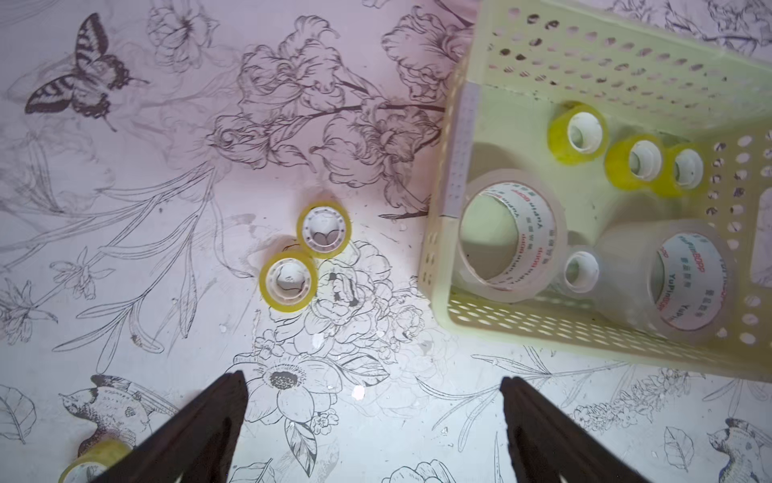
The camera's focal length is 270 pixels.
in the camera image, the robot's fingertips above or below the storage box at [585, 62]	below
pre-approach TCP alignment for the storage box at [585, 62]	right: 16.6 cm and up: 10.6 cm
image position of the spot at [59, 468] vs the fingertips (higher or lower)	lower
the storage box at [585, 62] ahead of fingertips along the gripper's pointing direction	18.3 cm
